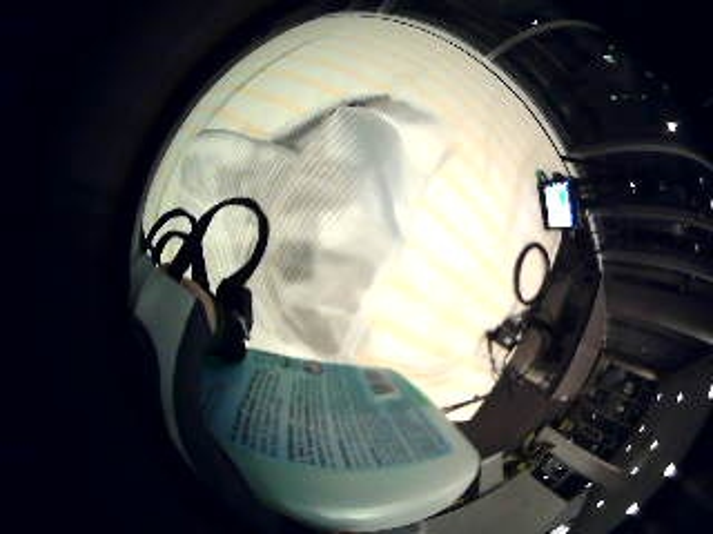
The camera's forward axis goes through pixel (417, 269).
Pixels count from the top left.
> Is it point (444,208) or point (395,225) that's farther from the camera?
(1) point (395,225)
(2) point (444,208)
2
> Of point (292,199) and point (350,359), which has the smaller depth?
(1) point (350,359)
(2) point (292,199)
2
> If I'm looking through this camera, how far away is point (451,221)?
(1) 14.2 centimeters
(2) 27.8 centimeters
2
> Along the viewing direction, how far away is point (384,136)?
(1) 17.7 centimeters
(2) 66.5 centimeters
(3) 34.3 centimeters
1
